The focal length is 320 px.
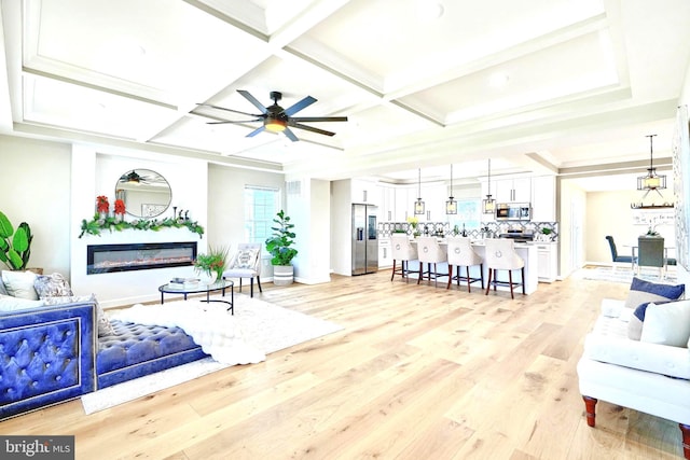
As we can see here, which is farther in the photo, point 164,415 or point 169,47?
point 169,47

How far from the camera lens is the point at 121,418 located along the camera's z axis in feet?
6.99

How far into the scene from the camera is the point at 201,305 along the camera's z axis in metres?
3.46

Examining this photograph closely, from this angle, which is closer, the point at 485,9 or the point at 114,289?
the point at 485,9

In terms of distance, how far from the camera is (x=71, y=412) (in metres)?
2.21

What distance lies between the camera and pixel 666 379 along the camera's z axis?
177 centimetres

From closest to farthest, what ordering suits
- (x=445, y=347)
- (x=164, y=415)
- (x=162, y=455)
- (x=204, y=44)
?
(x=162, y=455) < (x=164, y=415) < (x=204, y=44) < (x=445, y=347)

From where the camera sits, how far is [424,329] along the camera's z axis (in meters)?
3.92

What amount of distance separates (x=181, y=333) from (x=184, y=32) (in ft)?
8.33

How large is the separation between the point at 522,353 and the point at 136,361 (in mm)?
3543

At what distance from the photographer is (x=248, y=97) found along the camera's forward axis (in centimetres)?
294

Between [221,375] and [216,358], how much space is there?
24 cm

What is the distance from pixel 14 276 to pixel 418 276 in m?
6.26

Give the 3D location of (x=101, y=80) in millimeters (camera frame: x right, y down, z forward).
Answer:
(-2463, -1518, 3225)

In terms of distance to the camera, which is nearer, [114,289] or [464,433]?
[464,433]

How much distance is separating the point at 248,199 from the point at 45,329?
16.5 ft

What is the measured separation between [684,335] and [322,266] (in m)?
5.99

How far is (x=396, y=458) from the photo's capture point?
1.76 m

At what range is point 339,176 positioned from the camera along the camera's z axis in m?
6.61

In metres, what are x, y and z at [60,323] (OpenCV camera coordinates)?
(-2.01, 0.66, 2.25)

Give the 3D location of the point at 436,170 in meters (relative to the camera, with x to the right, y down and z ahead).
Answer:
(2.43, -1.58, 8.50)

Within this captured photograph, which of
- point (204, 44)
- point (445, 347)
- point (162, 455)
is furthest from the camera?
point (445, 347)

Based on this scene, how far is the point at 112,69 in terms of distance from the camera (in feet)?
10.0
